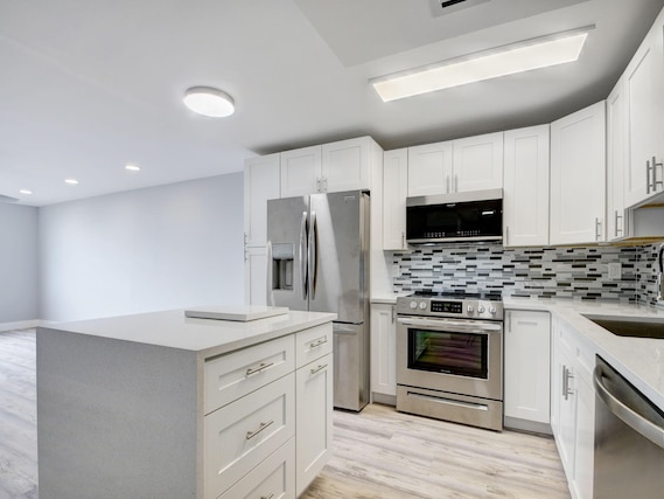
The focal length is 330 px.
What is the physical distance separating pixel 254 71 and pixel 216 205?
2.85m

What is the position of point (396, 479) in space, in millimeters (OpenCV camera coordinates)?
(375, 1337, 1930)

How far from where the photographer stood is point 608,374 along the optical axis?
1.16m

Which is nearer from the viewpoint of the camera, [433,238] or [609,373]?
[609,373]

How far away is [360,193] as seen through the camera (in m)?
2.83

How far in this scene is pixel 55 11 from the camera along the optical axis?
1561mm

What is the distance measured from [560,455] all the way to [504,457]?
0.32m

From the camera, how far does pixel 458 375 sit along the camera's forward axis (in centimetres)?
256

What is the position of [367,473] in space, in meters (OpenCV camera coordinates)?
(0.21, 1.34, 1.98)

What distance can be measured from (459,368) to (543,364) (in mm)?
574

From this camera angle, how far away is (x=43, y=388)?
1.45 metres

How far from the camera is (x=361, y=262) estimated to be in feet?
9.22

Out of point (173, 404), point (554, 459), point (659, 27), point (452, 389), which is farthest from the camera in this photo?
point (452, 389)

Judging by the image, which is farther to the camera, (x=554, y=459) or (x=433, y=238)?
(x=433, y=238)

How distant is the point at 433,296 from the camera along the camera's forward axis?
282 centimetres

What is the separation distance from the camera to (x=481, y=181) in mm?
2757

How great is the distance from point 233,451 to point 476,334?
6.36 feet

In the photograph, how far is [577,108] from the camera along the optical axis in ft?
8.20

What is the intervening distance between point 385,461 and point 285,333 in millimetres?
1269

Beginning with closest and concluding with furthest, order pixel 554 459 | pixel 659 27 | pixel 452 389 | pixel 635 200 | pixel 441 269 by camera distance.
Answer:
1. pixel 659 27
2. pixel 635 200
3. pixel 554 459
4. pixel 452 389
5. pixel 441 269

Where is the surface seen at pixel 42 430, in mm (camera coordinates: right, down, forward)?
(-1258, 787, 1468)

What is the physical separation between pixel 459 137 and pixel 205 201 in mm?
3413
